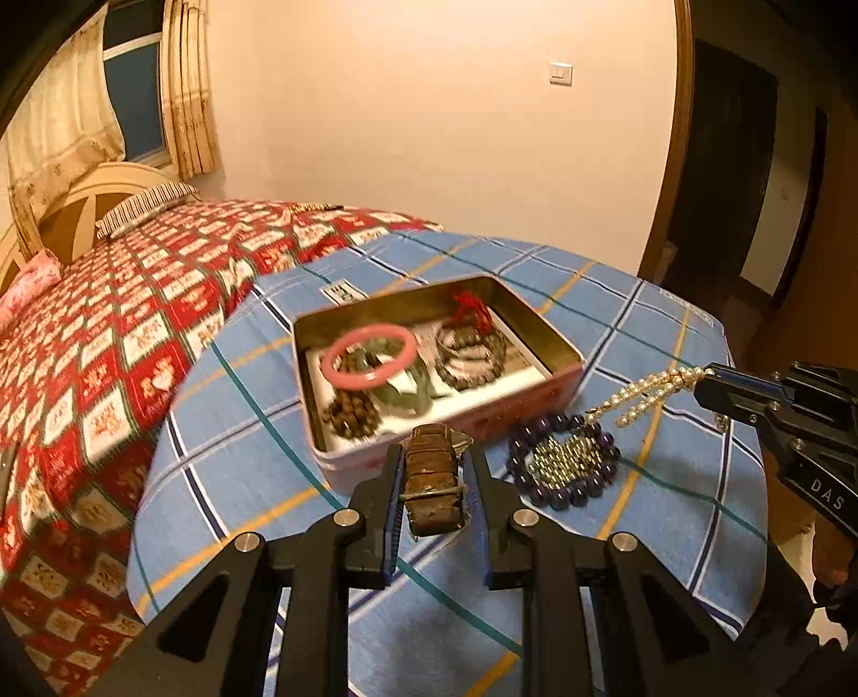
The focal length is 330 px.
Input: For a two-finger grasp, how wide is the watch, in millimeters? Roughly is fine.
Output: Approx. 18 mm.
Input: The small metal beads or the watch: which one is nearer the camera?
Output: The watch.
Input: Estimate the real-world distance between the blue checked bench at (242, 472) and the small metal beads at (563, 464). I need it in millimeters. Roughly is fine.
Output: Approx. 225 mm.
